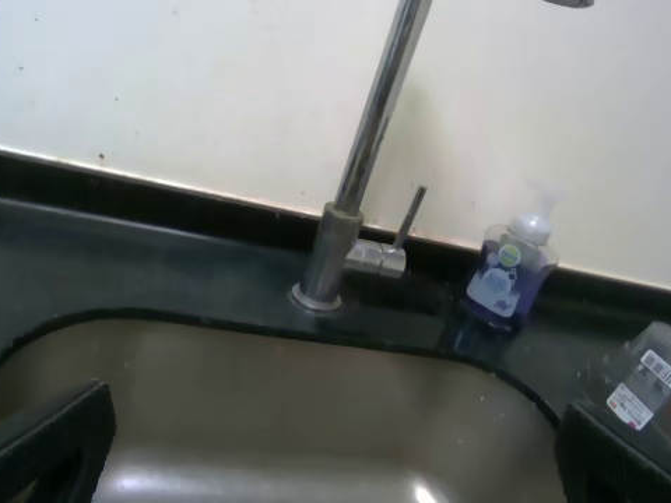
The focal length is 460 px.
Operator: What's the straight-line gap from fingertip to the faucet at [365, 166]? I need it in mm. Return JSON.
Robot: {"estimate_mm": 299}
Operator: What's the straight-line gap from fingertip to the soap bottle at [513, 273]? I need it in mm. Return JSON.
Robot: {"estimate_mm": 420}
